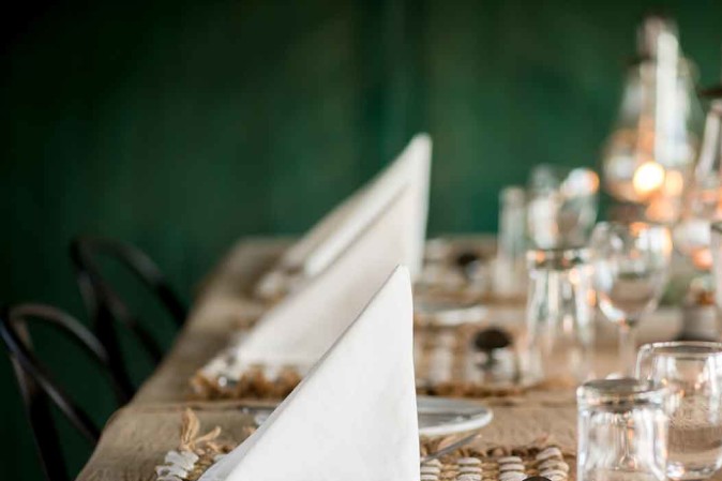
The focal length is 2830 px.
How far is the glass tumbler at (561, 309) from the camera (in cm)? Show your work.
Edges: (564, 248), (564, 387)
True span: about 13.1 cm
Apparent span = 387 - 248 = 139 px
Distance = focal length * true span / apparent span = 2830 * 13.1 / 139 = 266.7 cm
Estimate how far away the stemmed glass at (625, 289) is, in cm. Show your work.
Edges: (626, 222), (626, 374)
True span: about 13.8 cm
Apparent span = 374 - 222 = 152 px
Distance = focal length * true span / apparent span = 2830 * 13.8 / 152 = 256.9 cm
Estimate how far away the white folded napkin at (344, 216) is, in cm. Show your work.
Edges: (258, 296), (432, 141)
True span: about 28.3 cm
Apparent span = sqrt((432 - 258)^2 + (296 - 141)^2) = 233 px
Distance = focal length * true span / apparent span = 2830 * 28.3 / 233 = 343.7 cm
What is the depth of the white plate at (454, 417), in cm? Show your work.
Edges: (417, 417), (493, 417)
True span: about 6.2 cm
Apparent span = 493 - 417 = 76 px
Distance = focal length * true span / apparent span = 2830 * 6.2 / 76 = 230.9 cm
